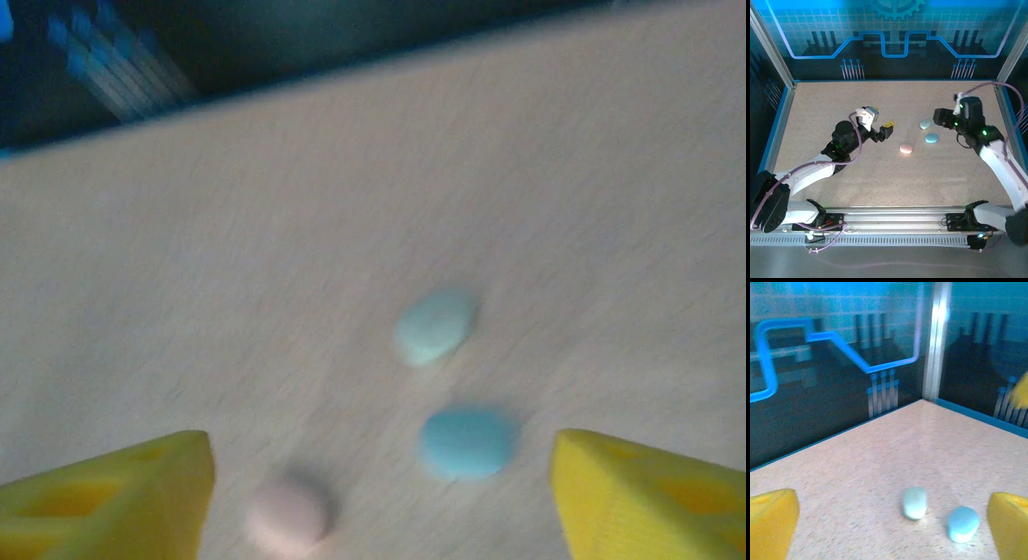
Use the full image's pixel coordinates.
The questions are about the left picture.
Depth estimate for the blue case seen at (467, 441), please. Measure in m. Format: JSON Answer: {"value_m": 0.285}
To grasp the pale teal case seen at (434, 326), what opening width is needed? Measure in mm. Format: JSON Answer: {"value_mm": 43}
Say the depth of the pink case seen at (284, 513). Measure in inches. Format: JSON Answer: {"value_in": 13.0}
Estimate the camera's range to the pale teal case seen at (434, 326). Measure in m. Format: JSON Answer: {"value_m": 0.325}
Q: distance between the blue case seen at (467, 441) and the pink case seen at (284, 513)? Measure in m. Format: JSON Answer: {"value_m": 0.148}
